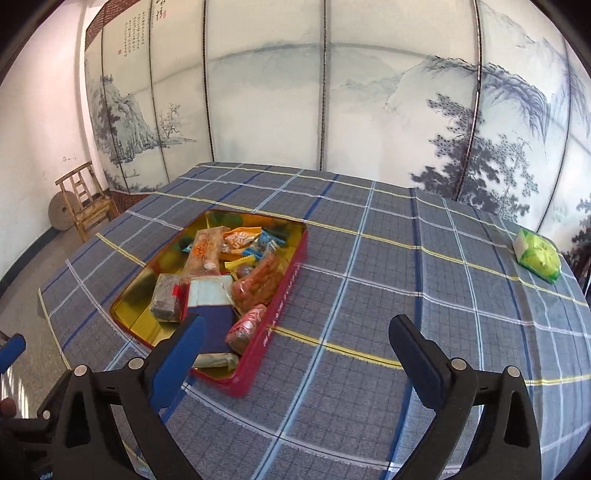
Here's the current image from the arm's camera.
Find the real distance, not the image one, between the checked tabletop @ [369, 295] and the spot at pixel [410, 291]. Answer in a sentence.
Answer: That's roughly 63 mm.
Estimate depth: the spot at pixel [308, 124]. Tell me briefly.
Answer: About 699 mm.
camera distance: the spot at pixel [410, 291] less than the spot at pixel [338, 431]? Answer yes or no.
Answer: no
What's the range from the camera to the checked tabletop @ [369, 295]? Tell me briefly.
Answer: About 283 mm from the camera.
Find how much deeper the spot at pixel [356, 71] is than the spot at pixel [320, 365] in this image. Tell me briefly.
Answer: Looks like 317 mm.
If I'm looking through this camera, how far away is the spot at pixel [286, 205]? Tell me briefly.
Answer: 466 mm.
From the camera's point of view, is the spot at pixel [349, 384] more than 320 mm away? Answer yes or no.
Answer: no
